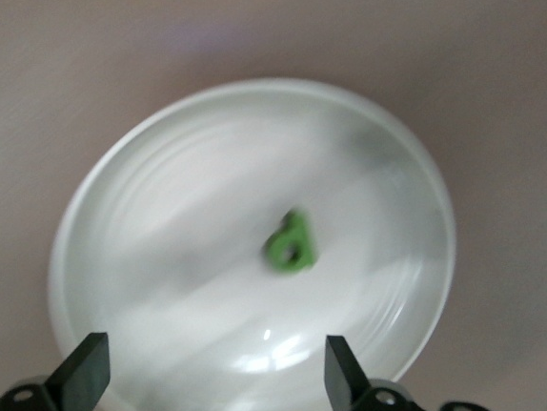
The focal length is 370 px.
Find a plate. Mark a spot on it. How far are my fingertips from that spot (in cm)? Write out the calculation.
Where the fingertips would meet: pixel (220, 343), depth ≈ 16.4 cm
Plate: pixel (164, 265), depth ≈ 19.2 cm
Ahead = object depth - fingertip depth = 19.2 - 16.4 = 2.8 cm
Right of the fingertips ≈ -3.1 cm
Down from the fingertips ≈ -3.1 cm
Distance = √(ahead² + right² + down²) = √(2.8² + (-3.1)² + (-3.1)²) = 5.2 cm
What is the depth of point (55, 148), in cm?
17.3
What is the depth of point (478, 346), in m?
0.24
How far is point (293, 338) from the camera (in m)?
0.22
